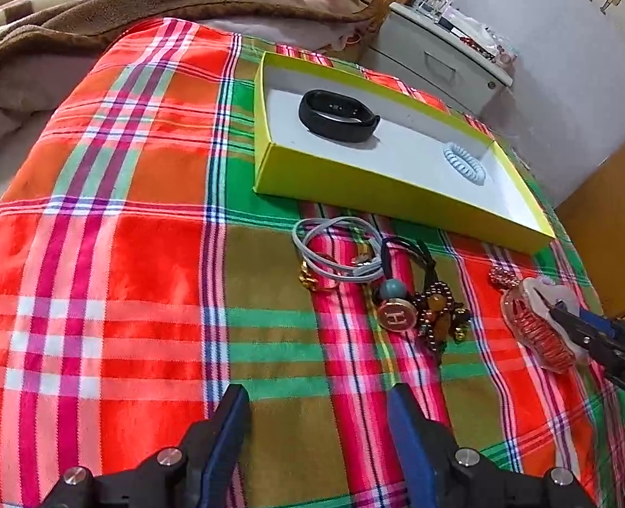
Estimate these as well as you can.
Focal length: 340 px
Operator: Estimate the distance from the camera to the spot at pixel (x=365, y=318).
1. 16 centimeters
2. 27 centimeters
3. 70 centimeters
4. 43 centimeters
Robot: 1
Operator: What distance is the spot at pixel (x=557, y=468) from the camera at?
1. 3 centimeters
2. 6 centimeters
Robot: 2
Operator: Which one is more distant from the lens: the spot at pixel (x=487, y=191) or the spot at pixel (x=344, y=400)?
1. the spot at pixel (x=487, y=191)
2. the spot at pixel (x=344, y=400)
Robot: 1
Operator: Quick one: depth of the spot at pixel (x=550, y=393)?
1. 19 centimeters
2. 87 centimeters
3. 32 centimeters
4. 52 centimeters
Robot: 1
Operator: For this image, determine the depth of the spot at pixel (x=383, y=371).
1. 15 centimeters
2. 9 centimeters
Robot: 1
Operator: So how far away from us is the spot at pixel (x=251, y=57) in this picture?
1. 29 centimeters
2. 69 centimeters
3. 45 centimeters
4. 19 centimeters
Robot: 1
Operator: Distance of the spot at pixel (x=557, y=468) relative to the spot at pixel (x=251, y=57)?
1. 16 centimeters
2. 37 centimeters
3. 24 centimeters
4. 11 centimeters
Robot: 2
